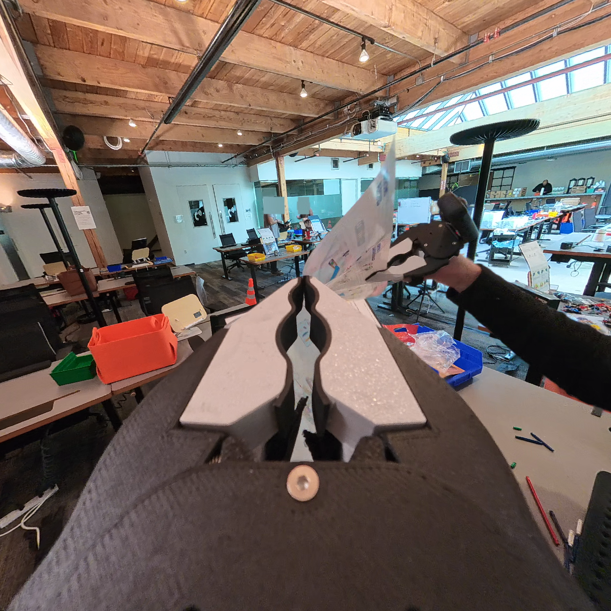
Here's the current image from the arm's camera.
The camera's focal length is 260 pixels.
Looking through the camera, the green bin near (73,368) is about 1742 mm away.
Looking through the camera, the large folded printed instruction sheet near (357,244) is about 222 mm away.
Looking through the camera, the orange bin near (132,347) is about 1566 mm away.
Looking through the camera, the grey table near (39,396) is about 1523 mm away.
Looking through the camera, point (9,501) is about 1633 mm away.
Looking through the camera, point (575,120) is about 4593 mm away.
